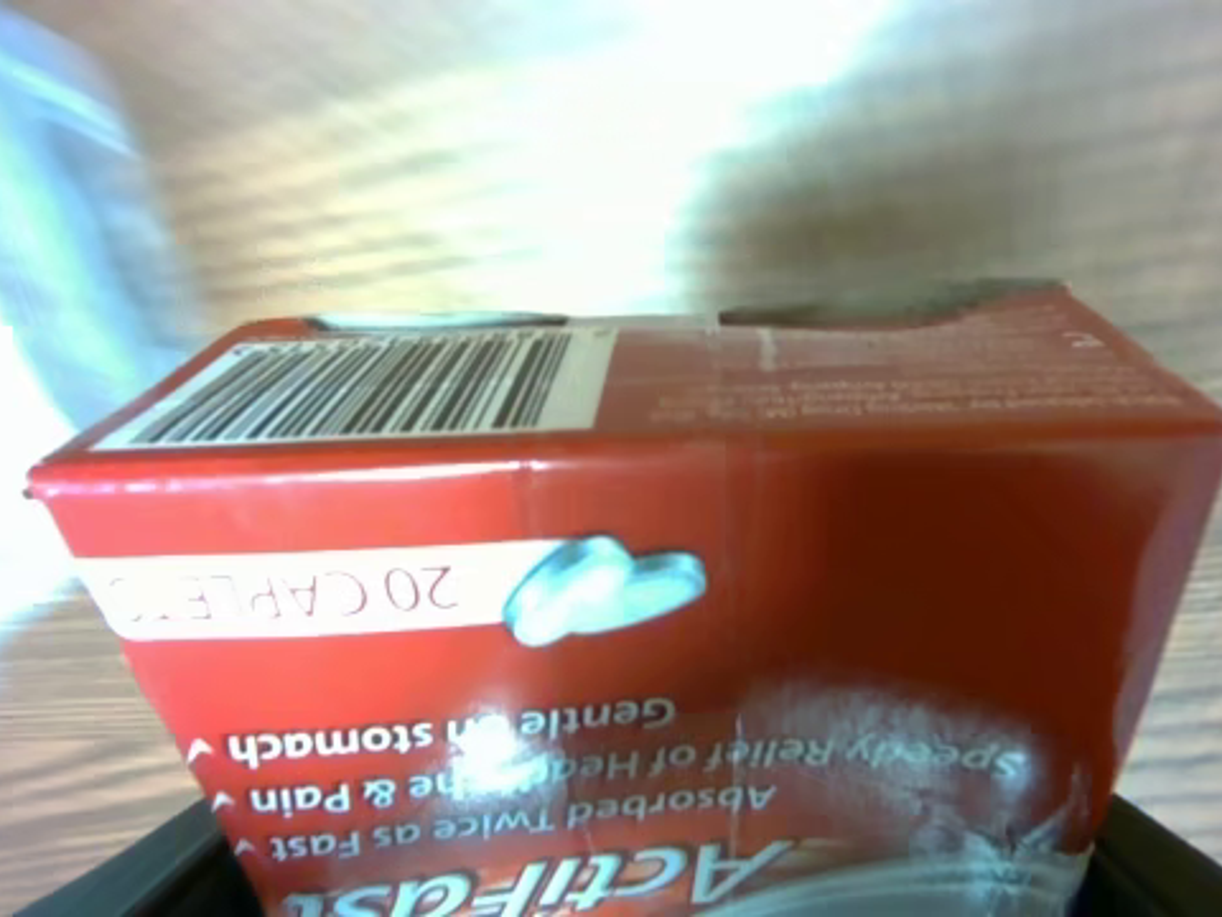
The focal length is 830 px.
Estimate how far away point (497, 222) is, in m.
0.18
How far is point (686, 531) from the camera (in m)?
0.05
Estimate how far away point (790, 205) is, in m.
0.17
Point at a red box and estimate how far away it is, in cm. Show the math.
Position in the image: (640, 615)
Edges: (98, 601), (1177, 601)
Size in the image = 1177 − 98 = 1079 px
Actual size ≈ 6.9 cm
Distance = focal length × actual size / size in the image = 830 × 6.9 / 1079 = 5.3 cm
